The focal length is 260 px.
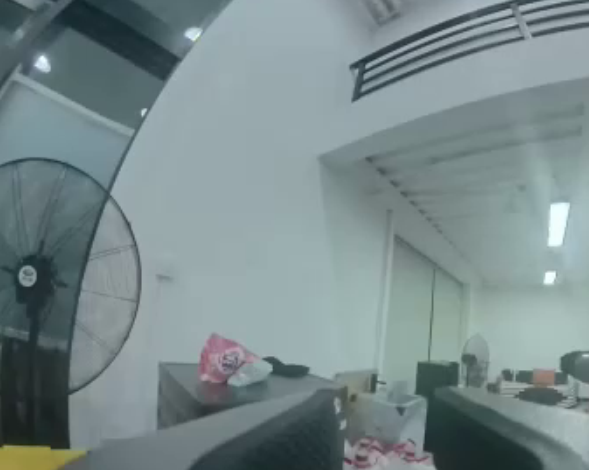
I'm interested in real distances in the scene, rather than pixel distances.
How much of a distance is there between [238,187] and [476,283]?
6333 millimetres

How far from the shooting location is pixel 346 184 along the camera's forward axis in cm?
241.1

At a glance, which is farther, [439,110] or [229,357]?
[439,110]

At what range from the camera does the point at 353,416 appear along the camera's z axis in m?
1.888

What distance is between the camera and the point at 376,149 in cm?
190.9

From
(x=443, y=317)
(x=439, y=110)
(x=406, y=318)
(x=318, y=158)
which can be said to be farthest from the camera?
(x=443, y=317)

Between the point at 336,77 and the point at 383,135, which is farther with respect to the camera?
the point at 336,77

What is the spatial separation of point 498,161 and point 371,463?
253.9 centimetres

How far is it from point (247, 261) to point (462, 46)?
2377mm

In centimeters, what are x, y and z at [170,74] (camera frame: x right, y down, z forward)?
(-78.9, -94.9, 151.2)

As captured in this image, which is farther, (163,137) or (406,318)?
(406,318)

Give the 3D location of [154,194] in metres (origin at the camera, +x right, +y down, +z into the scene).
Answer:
(-0.718, -0.208, 1.373)

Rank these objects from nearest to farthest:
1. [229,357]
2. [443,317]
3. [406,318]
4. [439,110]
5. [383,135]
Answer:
[229,357]
[439,110]
[383,135]
[406,318]
[443,317]

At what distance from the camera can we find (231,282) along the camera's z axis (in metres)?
1.589

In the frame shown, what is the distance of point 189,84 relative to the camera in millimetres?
1518

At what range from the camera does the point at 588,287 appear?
3439 millimetres

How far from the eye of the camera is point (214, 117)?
5.308ft

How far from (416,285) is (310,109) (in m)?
2.803

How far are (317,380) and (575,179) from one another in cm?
293.3

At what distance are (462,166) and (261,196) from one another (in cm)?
185.6

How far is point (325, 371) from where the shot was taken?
1.951 metres

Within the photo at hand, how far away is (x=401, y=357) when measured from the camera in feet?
9.916

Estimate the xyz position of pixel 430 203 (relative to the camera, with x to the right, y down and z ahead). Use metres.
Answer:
(1.638, -0.424, 2.925)
